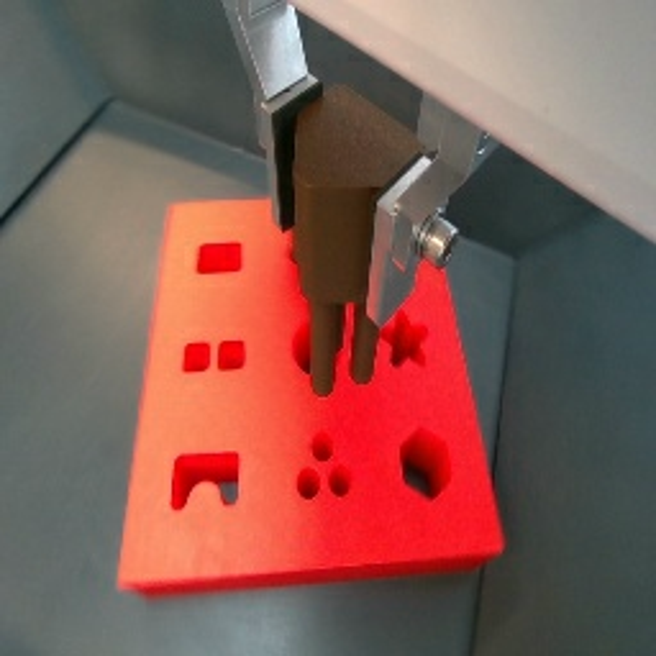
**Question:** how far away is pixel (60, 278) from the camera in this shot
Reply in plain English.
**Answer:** Estimated at 372 mm.

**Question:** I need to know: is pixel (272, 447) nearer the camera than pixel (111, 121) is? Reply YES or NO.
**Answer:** YES

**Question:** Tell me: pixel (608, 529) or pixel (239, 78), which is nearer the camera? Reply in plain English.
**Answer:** That's pixel (608, 529).

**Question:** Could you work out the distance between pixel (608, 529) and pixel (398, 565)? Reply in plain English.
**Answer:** approx 125 mm

